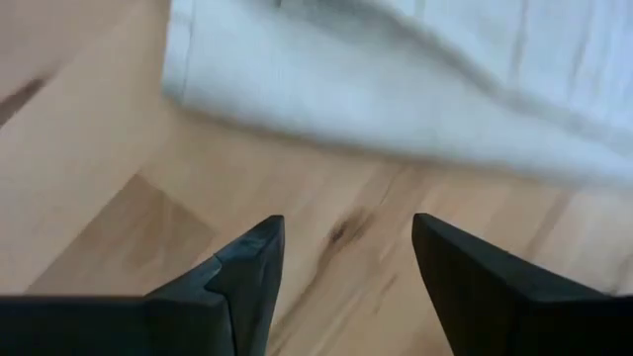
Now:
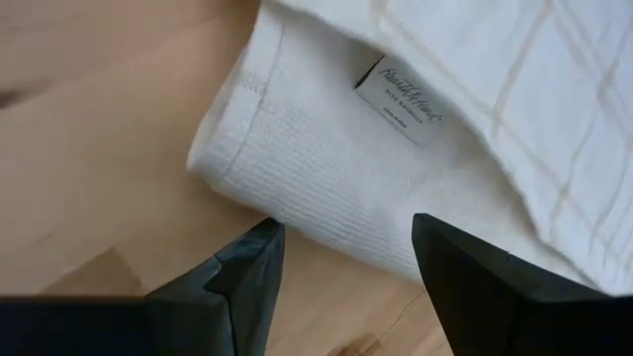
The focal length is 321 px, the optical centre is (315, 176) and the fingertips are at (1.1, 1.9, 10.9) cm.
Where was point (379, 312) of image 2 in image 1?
[366, 189]
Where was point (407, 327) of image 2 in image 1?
[398, 199]
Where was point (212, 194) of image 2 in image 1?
[185, 109]
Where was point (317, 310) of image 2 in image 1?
[311, 193]
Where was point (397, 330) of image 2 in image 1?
[388, 203]
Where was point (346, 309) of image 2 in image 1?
[335, 189]
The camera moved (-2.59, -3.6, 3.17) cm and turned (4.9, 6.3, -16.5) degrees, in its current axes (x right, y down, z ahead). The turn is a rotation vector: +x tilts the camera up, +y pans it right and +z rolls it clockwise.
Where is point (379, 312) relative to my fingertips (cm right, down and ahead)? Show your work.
In image 1: (366, 189)
Lens distortion: small
Corrected for the turn = (366, 189) rotated by (-4.9, -6.3, 16.5) degrees = (321, 225)
Disparity in y = 225 - 312 = -87 px
Pixels from centre = 225 - 176 = 49 px
Depth = (focal length · move down - pixels from centre · move ahead) / disparity = (321 · (-3.6) - 49 · 3.17) / (-87) = (-1155.6 - 155.33) / (-87) = -1310.93 / (-87) = 15.1 cm
Right of the camera = (x - centre x) · depth / focal length = (379 - 315) · 15.1 / 321 = 3.0 cm
Down from the camera = (y - centre y) · depth / focal length = (312 - 176) · 15.1 / 321 = 6.4 cm
Offset = (right, down, depth) - fingertips = (3.0, 6.4, 15.1) - (1.1, 1.9, 10.9) = (1.9, 4.5, 4.2) cm
Between the fingers? no
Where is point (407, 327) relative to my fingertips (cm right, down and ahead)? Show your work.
In image 1: (398, 199)
Lens distortion: small
Corrected for the turn = (398, 199) rotated by (-4.9, -6.3, 16.5) degrees = (349, 243)
Disparity in y = 243 - 327 = -84 px
Pixels from centre = 243 - 176 = 67 px
Depth = (focal length · move down - pixels from centre · move ahead) / disparity = (321 · (-3.6) - 67 · 3.17) / (-84) = (-1155.6 - 212.39) / (-84) = -1367.99 / (-84) = 16.3 cm
Right of the camera = (x - centre x) · depth / focal length = (407 - 315) · 16.3 / 321 = 4.7 cm
Down from the camera = (y - centre y) · depth / focal length = (327 - 176) · 16.3 / 321 = 7.7 cm
Offset = (right, down, depth) - fingertips = (4.7, 7.7, 16.3) - (1.1, 1.9, 10.9) = (3.6, 5.8, 5.4) cm
Between the fingers? no
